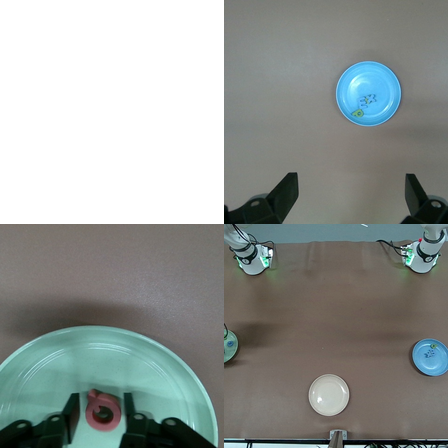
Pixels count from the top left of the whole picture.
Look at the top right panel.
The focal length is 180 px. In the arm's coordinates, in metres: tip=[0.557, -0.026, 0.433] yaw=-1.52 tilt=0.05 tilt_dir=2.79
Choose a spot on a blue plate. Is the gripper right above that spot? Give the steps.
Blue plate: pixel (376, 82)
Spot straight below the gripper: (362, 115)
Offset right in the image ≈ 0.045 m
Offset up in the image ≈ 0.106 m
Image right, in the arm's axes = (cos(yaw), sin(yaw)) = (cos(-1.52), sin(-1.52)) = (0.051, -0.999)
Image up, in the arm's axes = (-sin(yaw), cos(yaw)) = (0.999, 0.051)
Move = offset right × image right + offset up × image up = 0.045 × (0.051, -0.999) + 0.106 × (0.999, 0.051) = (0.108, -0.040) m
New position = tip + move = (0.557, -0.026) + (0.108, -0.040) = (0.665, -0.066) m
Length of the move = √(0.108² + (-0.040)²) = 0.115 m
Lined up (within 0.02 m)? 0.115 ≥ 0.02, so no
